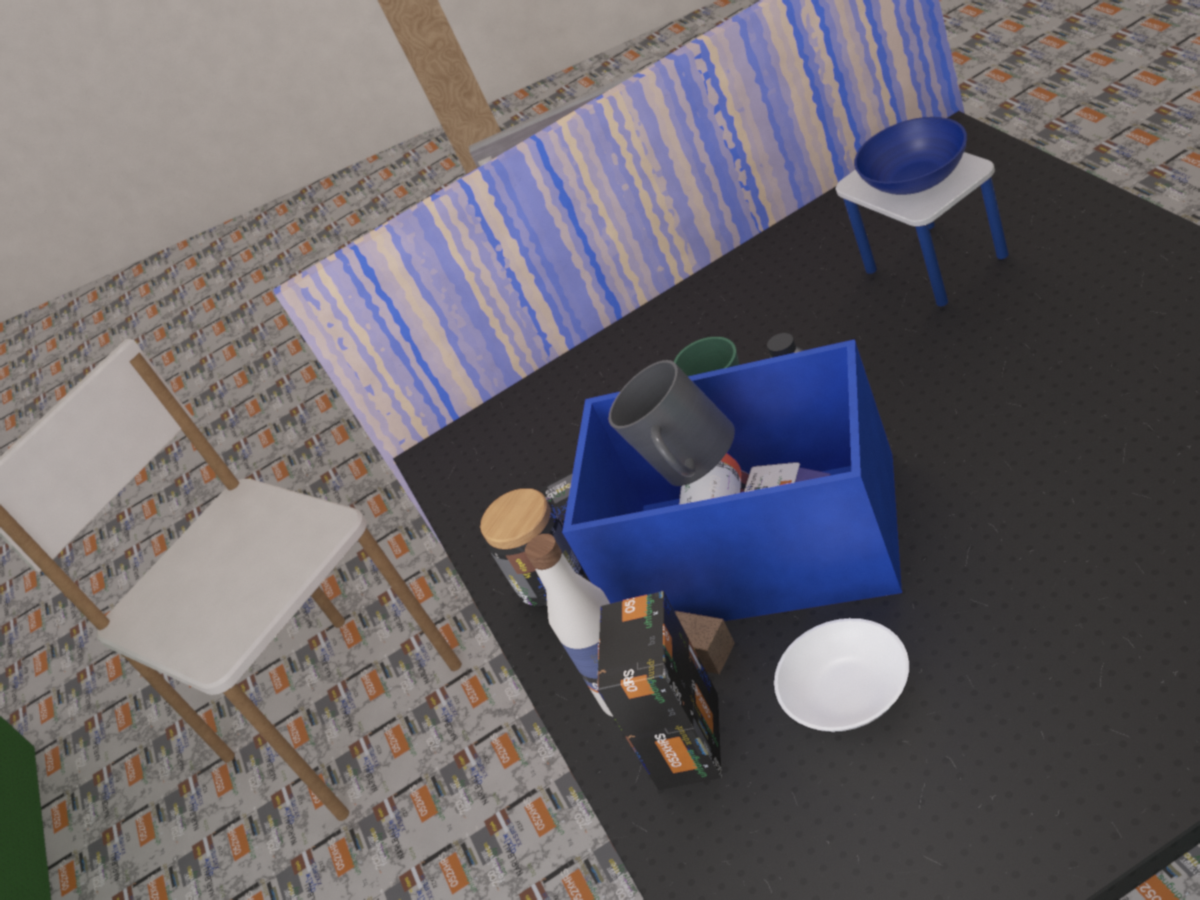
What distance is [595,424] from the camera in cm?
148.4

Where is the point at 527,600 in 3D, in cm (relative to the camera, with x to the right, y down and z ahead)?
(-8.2, 17.0, 153.0)

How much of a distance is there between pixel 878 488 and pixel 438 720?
64.07 inches

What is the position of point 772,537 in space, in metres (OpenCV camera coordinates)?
(0.168, 0.085, 1.323)

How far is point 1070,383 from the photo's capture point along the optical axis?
4.853 ft

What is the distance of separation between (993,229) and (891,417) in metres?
0.291

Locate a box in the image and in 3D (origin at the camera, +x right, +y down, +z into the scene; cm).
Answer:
[659,691], at (5.2, 21.2, 119.4)

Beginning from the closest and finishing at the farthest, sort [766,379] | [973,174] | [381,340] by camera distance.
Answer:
[766,379] → [973,174] → [381,340]

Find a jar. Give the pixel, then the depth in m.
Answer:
(513, 535), 1.464 m

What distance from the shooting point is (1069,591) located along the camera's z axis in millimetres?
1285

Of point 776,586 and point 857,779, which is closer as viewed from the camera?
point 857,779

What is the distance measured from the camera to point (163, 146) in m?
4.732

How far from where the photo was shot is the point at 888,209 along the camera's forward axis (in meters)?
1.604

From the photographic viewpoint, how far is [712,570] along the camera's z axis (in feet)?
4.481

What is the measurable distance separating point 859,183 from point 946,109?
1.206 ft

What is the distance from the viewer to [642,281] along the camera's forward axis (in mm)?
1879

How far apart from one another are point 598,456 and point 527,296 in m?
0.416

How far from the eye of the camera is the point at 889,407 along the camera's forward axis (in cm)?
155.8

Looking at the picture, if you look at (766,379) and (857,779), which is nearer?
(857,779)
